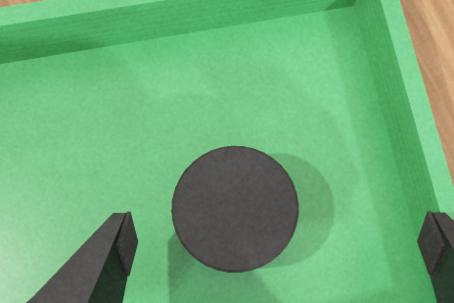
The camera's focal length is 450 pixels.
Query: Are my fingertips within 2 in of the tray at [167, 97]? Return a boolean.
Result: false
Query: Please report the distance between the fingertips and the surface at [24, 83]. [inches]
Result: 4.5 in
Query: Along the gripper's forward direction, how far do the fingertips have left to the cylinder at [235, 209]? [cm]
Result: 0.6 cm
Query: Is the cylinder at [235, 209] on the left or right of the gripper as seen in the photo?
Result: left
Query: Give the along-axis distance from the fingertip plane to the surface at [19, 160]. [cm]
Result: 3.3 cm
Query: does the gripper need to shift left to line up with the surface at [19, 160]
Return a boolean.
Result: true
